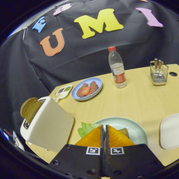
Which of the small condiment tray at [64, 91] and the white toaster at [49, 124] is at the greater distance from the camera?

the small condiment tray

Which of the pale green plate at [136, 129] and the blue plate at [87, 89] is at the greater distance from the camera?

the blue plate

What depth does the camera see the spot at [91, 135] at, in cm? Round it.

10cm

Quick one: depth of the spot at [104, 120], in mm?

252mm

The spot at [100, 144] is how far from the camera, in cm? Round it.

8cm

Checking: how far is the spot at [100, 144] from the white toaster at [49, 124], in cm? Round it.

21cm

